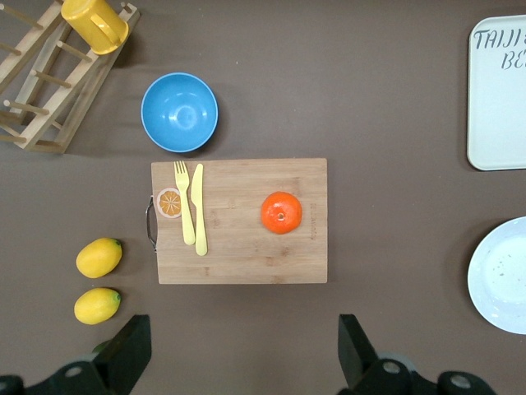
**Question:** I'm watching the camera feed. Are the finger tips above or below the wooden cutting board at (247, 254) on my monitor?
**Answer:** Below

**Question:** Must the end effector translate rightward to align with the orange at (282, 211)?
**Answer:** Yes

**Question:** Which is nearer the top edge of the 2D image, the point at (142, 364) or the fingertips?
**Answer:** The fingertips

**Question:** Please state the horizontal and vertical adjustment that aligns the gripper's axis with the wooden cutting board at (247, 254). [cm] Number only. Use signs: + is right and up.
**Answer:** (-2.5, -7.9)

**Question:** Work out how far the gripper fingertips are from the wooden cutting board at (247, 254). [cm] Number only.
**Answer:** 44.9

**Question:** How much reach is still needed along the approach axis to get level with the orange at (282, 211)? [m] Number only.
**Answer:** 0.380

